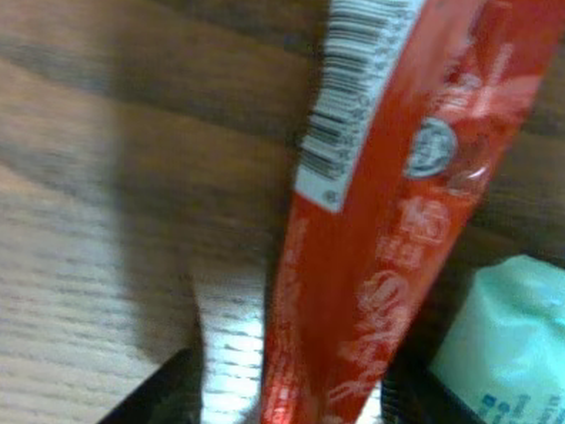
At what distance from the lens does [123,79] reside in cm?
7.6

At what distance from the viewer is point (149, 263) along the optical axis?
0.287 ft

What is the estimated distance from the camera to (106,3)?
2.85 inches

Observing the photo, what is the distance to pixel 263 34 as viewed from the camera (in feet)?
0.242

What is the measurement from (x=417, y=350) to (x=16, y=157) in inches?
3.31

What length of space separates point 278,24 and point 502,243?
5.6 centimetres

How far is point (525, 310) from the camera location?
80 millimetres

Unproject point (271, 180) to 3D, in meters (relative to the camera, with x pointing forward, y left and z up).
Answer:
(0.082, 0.002, 0.006)

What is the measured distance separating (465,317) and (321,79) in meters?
0.050

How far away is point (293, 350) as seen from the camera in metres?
0.084

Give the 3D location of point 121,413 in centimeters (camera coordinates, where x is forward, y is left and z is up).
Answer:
(6.6, 2.3, -2.9)

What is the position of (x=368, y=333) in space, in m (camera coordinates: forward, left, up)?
(0.074, -0.014, -0.019)

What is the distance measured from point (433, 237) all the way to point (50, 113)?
0.215 ft

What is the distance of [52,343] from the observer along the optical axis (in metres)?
0.094

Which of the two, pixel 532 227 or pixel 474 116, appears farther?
pixel 532 227

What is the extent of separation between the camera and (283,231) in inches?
3.36

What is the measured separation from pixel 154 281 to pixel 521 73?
7.1 centimetres

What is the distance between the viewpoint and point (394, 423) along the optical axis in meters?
0.078
